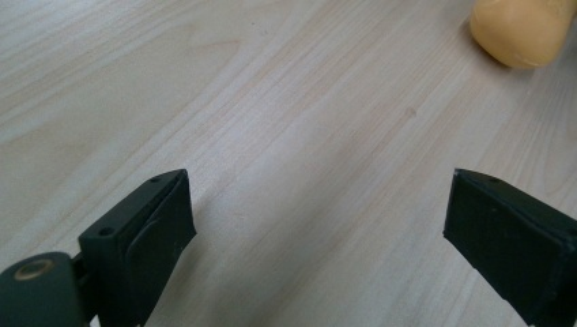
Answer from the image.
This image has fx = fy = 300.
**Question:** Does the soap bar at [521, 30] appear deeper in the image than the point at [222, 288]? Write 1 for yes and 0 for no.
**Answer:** 1

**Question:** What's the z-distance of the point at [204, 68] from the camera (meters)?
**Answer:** 0.137 meters.

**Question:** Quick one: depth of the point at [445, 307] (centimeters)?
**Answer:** 12.5 centimeters.

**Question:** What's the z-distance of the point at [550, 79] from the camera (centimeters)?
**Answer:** 18.0 centimeters.

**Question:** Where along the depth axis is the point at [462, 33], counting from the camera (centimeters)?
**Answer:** 17.8 centimeters.

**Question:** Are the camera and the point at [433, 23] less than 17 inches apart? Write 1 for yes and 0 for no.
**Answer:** 1

